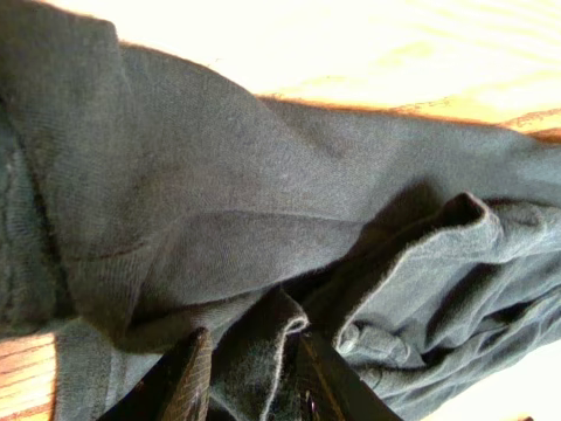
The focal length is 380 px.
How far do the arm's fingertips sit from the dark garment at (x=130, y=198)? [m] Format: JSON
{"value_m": 0.048}
